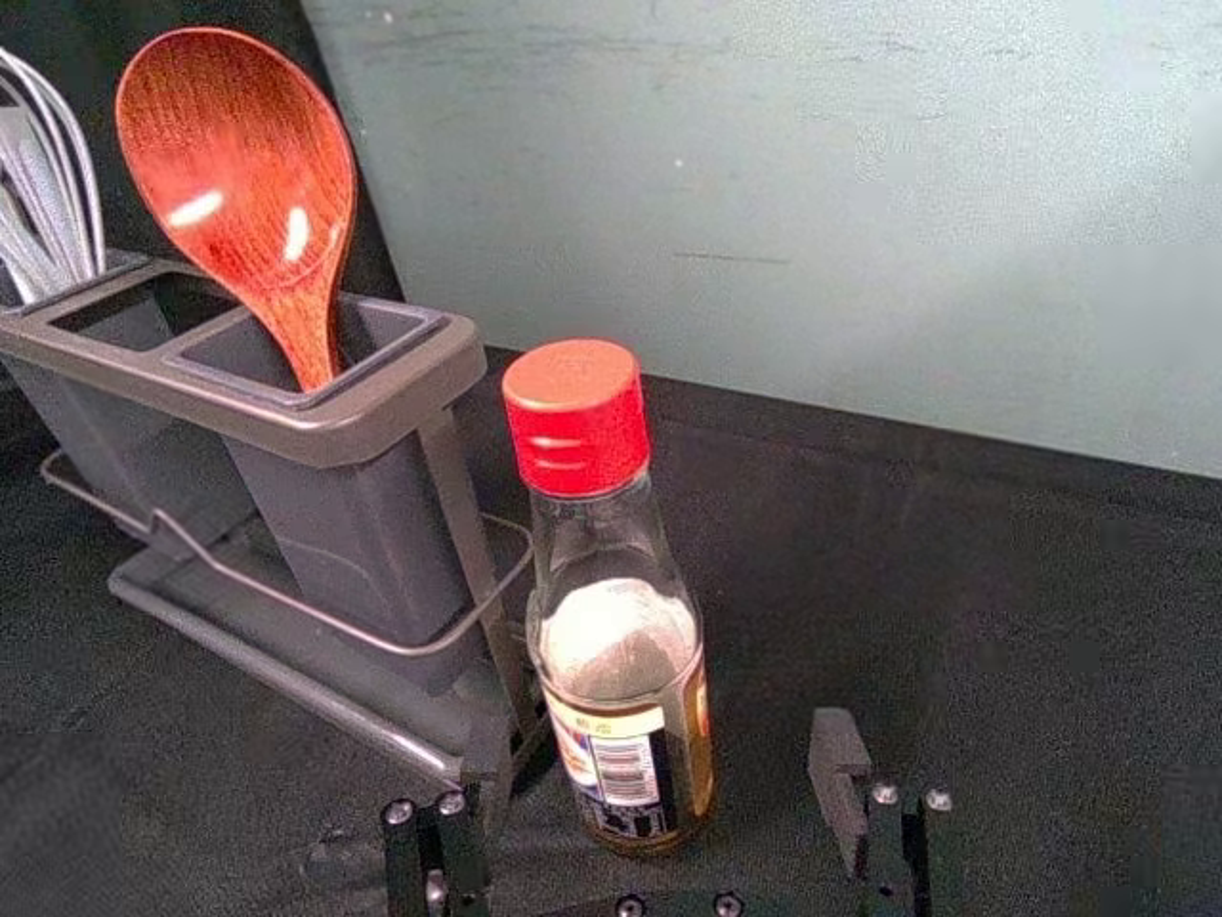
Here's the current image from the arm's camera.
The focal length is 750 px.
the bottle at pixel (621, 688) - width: 0.041 m
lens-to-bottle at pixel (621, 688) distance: 0.188 m
